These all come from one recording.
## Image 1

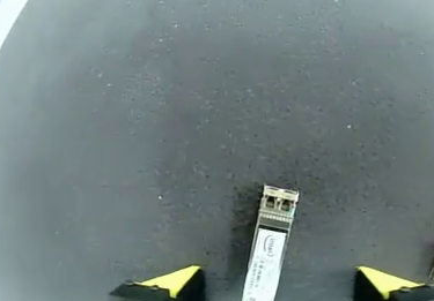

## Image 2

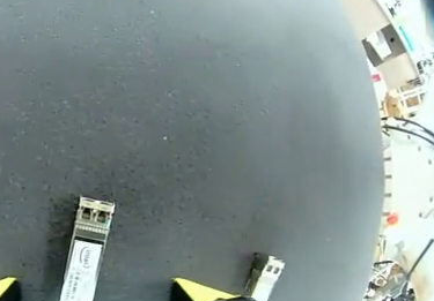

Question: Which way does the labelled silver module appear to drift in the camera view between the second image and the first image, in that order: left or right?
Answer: right

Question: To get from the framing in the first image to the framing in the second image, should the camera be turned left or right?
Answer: right

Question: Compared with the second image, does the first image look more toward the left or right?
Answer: left

